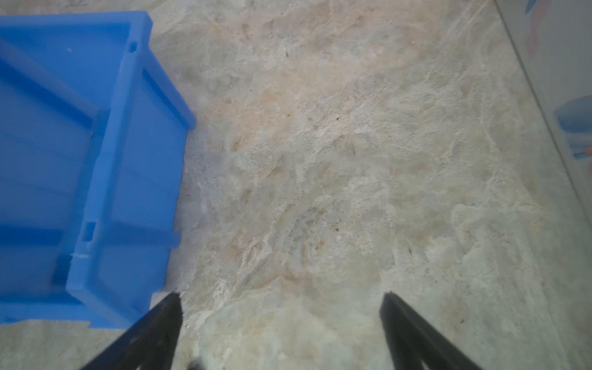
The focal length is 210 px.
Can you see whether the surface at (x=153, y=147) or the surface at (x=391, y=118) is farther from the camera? the surface at (x=391, y=118)
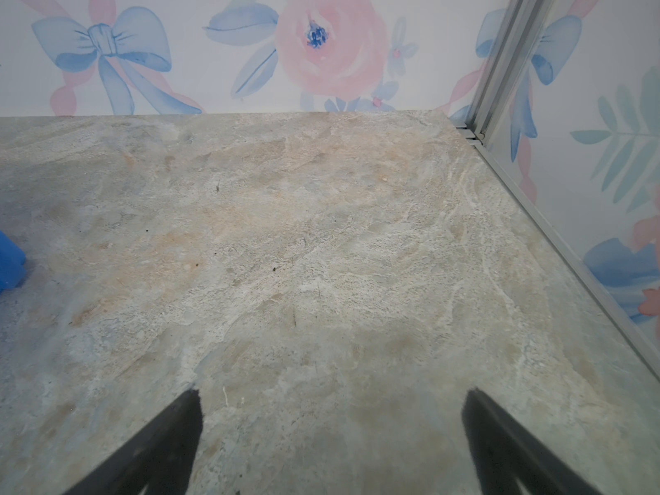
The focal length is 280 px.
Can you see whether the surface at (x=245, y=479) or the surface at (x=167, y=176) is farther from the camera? the surface at (x=167, y=176)
